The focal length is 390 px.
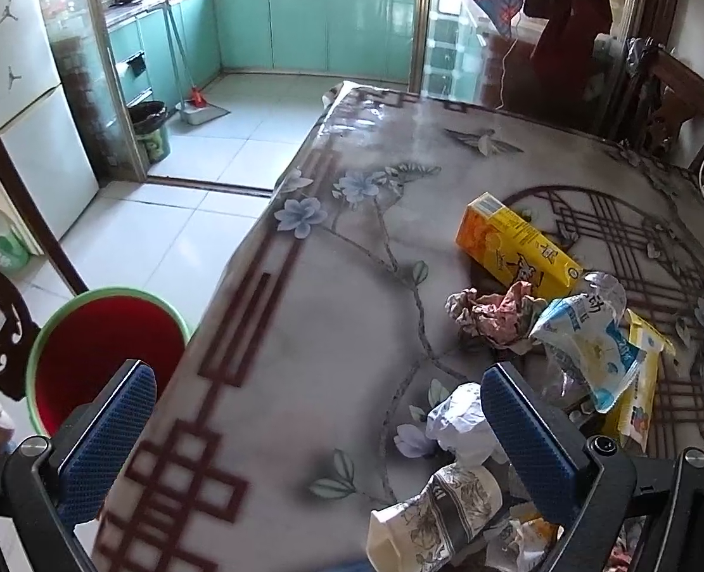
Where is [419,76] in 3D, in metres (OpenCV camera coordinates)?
(0.229, -0.655, 1.093)

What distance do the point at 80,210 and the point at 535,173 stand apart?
1.838 m

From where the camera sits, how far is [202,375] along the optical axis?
308 millimetres

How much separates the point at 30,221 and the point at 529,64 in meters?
1.266

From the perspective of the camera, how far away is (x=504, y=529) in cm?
23.6

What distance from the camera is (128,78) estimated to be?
1564 millimetres

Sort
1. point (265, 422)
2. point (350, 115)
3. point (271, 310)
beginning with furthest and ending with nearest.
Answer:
point (350, 115) > point (271, 310) > point (265, 422)

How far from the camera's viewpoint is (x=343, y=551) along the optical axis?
22.9 centimetres

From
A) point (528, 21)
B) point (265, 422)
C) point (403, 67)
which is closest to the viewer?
point (265, 422)

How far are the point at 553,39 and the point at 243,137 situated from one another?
5.252 feet

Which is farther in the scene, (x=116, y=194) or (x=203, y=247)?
(x=116, y=194)

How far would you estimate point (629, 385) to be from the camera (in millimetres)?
254

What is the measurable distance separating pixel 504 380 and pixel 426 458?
20.3cm

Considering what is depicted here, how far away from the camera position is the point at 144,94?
1734 mm

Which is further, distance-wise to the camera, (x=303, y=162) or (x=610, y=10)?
(x=610, y=10)

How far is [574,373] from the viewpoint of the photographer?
0.262 m

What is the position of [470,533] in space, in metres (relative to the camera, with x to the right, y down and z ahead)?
(0.079, 0.161, 0.206)

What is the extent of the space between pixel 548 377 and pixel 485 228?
0.157 meters

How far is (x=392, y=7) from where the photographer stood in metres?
1.999

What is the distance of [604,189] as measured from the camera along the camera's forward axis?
1.677 ft

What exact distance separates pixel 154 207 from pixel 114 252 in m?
0.298

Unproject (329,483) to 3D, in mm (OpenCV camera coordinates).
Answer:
(-14, 146, 261)

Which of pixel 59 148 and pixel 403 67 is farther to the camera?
pixel 403 67
